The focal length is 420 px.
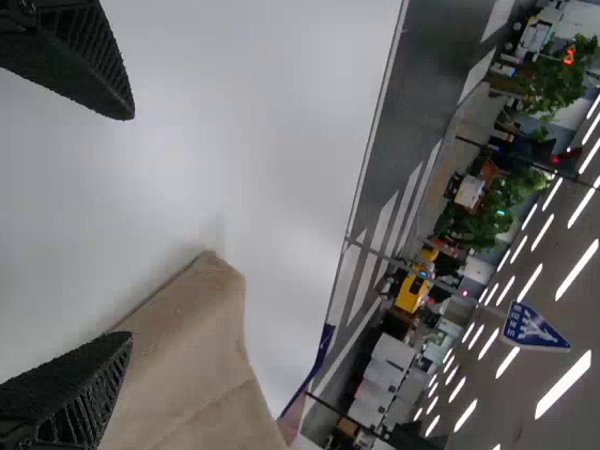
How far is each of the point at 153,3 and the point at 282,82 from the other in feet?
0.532

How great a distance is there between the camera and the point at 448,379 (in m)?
9.196

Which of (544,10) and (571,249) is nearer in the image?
(571,249)

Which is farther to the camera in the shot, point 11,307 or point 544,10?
point 544,10

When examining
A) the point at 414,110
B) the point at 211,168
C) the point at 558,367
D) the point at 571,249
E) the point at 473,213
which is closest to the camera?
the point at 211,168

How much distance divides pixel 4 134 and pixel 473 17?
5.448 metres

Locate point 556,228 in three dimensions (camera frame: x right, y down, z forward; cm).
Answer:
(474.6, 5.9, 770.2)

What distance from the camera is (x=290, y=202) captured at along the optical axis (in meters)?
0.507

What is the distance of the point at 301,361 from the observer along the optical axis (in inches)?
35.60

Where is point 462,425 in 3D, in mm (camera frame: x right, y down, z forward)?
(2887, 3577, 7404)

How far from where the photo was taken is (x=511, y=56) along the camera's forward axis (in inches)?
302.11

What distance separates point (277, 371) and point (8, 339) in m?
0.589

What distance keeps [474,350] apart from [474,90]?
5279 mm

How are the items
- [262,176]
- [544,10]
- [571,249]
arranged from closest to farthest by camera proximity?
[262,176] < [571,249] < [544,10]

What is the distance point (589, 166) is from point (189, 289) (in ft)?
29.280

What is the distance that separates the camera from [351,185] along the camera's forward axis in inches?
26.59

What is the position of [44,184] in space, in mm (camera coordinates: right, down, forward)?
(-137, -22, 223)

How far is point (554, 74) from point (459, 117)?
2546 millimetres

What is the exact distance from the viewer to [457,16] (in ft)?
13.419

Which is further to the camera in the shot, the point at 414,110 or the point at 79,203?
the point at 414,110

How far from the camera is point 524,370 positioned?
613.6 centimetres

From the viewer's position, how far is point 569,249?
6648mm

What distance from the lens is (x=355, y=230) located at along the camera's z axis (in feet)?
14.272
